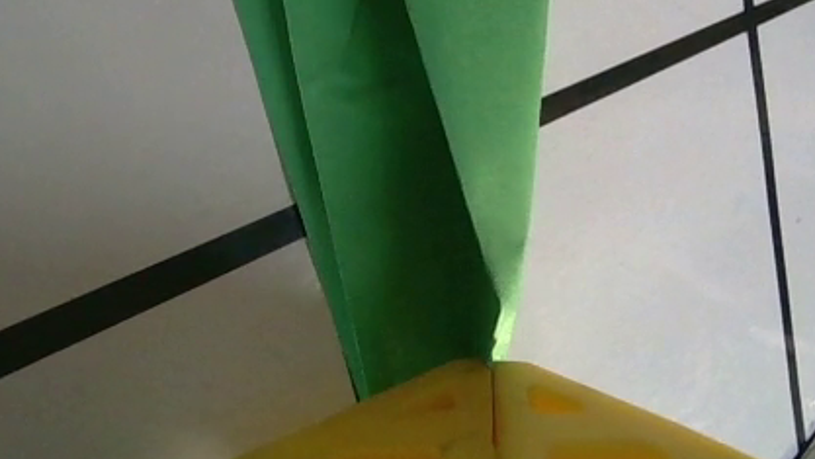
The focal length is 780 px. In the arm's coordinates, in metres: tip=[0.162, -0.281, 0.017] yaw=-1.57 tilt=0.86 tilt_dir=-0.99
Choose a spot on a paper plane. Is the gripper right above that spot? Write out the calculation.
Paper plane: at (419, 40)
Where the gripper would land: (436, 383)
Gap right in the image ≈ -0.009 m
Gap up in the image ≈ 0.043 m
Image right, in the arm's axes = (cos(yaw), sin(yaw)) = (cos(-1.57), sin(-1.57)) = (0.001, -1.000)
Image up, in the arm's axes = (-sin(yaw), cos(yaw)) = (1.000, 0.001)
Move = gap right · image right + gap up · image up = -0.009 · (0.001, -1.000) + 0.043 · (1.000, 0.001) = (0.043, 0.009) m
Target = tip + move = (0.162, -0.281) + (0.043, 0.009) = (0.205, -0.272) m
Length of the move = √(0.043² + 0.009²) = 0.044 m
Lined up (within 0.02 m)? 0.044 ≥ 0.02, so no
